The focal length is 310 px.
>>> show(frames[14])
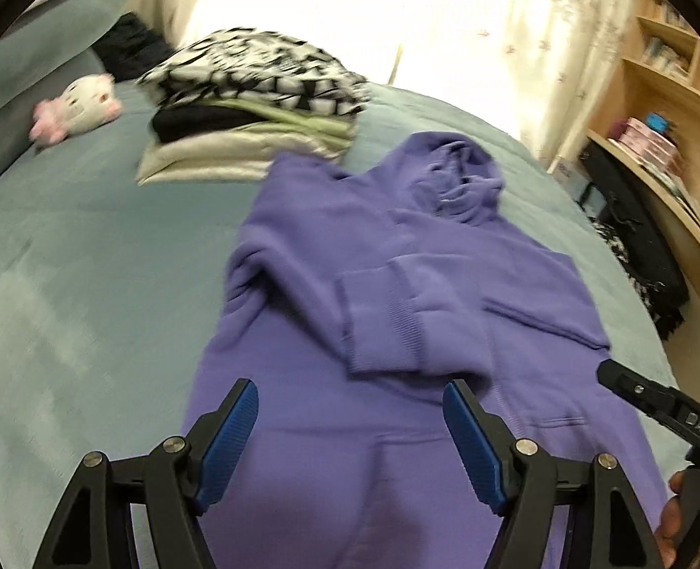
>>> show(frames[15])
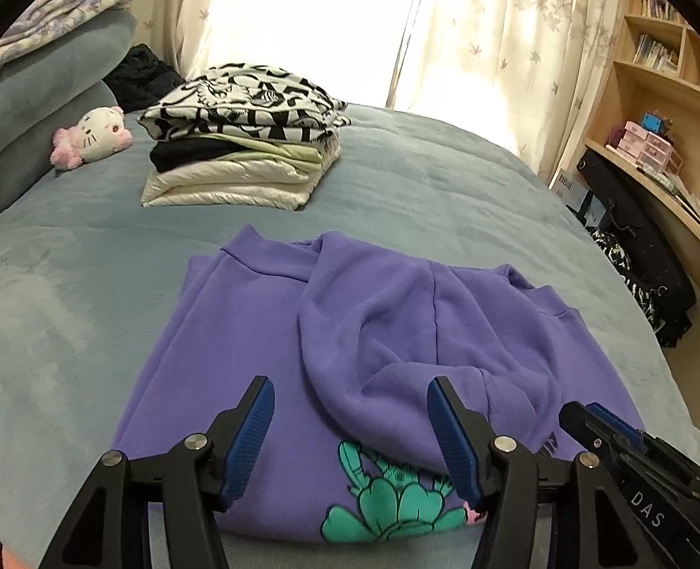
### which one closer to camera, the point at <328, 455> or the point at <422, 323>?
the point at <328, 455>

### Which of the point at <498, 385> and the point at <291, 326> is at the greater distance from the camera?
the point at <291, 326>

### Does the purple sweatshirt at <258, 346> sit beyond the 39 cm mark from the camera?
no

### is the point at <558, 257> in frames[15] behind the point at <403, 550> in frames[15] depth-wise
yes

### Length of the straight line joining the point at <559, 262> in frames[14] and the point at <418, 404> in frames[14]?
about 39.2 cm

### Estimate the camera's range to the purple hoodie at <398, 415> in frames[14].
about 19.4 cm

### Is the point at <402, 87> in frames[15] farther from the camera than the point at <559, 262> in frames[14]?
yes

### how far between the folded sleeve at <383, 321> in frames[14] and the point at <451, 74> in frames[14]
about 128.6 cm

